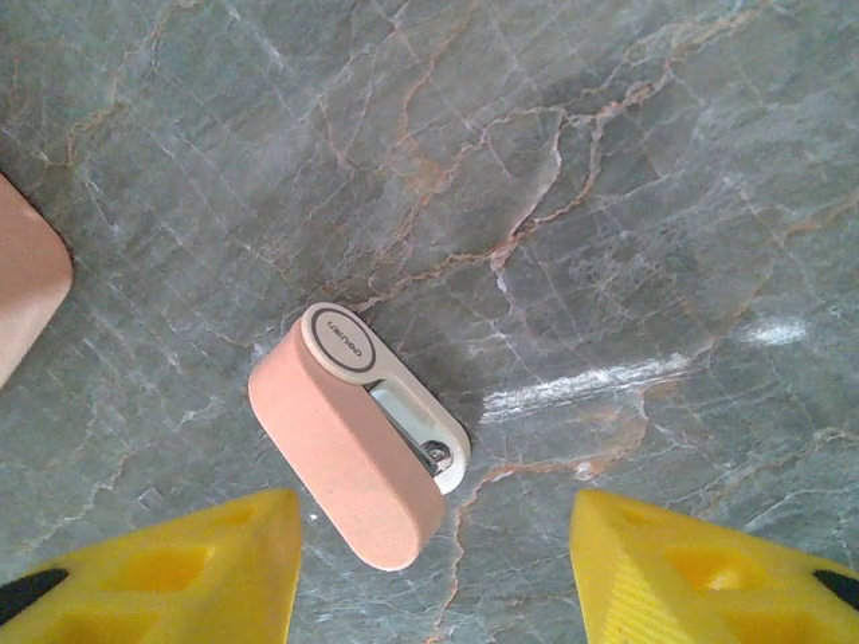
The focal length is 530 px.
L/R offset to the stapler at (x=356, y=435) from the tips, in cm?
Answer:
1.9 cm left, approximately.
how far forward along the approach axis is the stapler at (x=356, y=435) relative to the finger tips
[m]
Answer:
Around 0.030 m forward.
